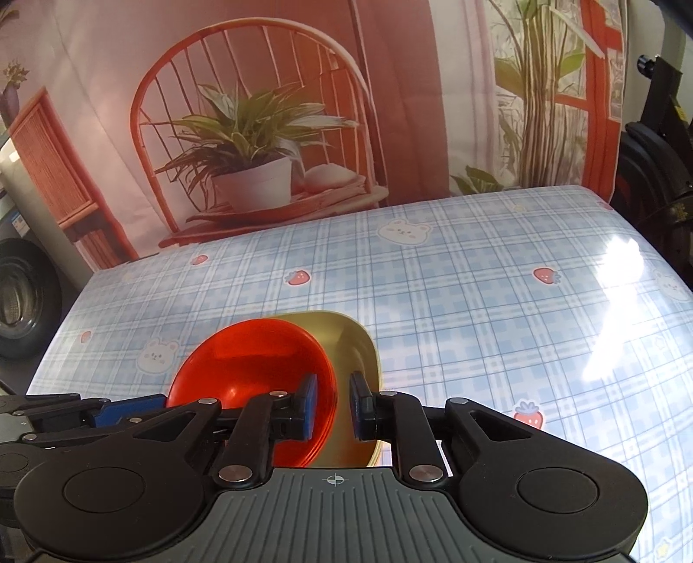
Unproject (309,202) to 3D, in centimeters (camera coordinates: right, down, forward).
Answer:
(-3.9, -17.9, 56.0)

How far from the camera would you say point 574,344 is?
227 millimetres

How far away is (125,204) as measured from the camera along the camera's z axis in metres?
0.546

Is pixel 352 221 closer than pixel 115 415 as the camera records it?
No

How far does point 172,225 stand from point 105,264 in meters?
0.237

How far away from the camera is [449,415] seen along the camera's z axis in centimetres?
8.3

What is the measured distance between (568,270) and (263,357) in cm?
31.9

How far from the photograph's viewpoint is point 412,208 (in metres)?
0.428

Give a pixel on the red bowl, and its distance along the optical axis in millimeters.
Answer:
(256, 360), 195 millimeters

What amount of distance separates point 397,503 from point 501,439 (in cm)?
3.9

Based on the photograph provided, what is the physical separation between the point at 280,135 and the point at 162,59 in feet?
0.807

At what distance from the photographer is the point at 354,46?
0.360 meters

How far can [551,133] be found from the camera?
1.383 ft

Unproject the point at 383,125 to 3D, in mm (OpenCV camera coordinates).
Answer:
(84, -285, 463)

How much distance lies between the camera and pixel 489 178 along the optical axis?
51.4cm

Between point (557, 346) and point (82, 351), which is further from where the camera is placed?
point (82, 351)

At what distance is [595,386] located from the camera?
19.6 centimetres

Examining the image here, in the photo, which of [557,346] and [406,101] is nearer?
[557,346]
